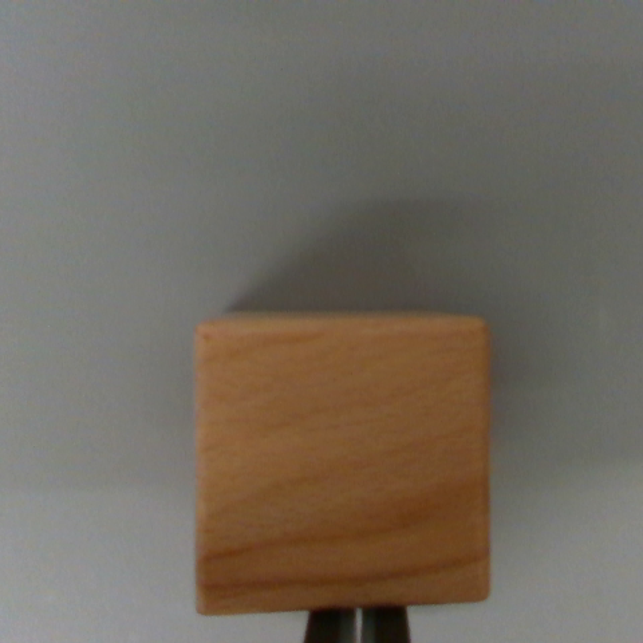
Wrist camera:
(1) how wide is the light wooden cube seen at (342,461), more than 2.9 in?
[A] Yes [B] No
Solution: [B]
